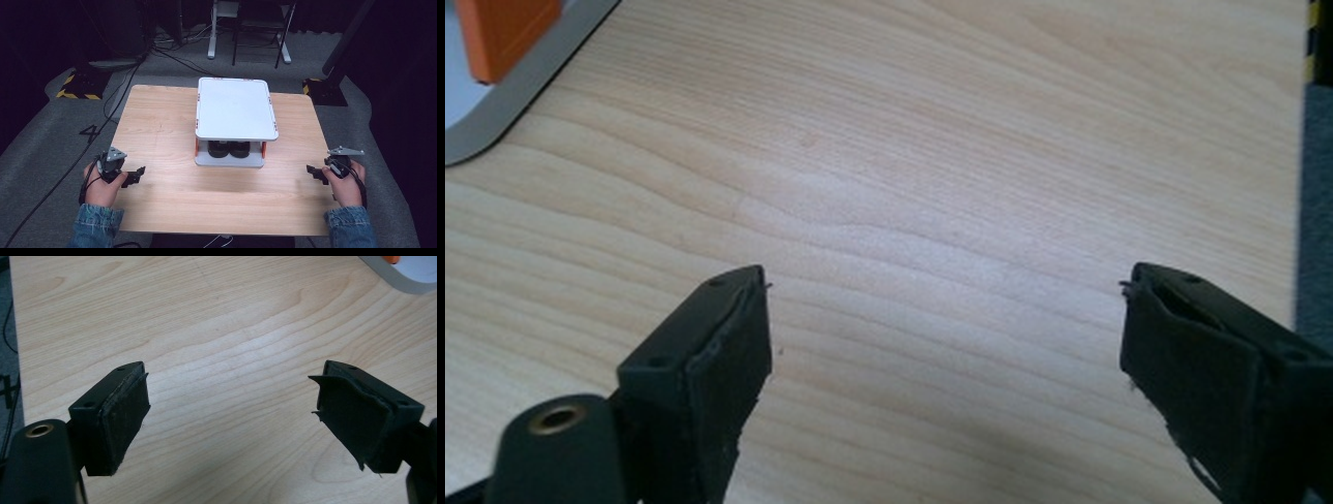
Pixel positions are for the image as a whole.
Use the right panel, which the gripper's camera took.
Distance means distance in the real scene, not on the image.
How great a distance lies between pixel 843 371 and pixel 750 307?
61 millimetres

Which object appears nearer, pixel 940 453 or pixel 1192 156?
pixel 940 453

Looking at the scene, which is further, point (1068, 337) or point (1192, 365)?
point (1068, 337)

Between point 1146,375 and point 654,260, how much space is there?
0.452ft

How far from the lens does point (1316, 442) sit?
2.46 inches

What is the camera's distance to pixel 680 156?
0.17 m

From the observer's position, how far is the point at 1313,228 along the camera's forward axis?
817 millimetres

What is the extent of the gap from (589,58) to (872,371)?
16.0 cm

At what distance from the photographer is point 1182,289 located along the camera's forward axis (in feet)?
0.26

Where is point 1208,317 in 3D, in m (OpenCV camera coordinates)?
(0.048, 0.010, 0.073)

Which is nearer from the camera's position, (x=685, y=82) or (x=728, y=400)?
(x=728, y=400)

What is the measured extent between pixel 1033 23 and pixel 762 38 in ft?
0.35

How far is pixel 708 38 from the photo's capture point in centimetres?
19.6

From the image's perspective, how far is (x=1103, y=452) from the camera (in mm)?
132

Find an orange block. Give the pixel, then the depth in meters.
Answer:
(506, 23), 0.166 meters

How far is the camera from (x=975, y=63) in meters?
0.19

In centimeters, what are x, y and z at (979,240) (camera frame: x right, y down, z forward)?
(2.9, -0.4, 15.9)

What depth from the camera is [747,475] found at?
0.13m
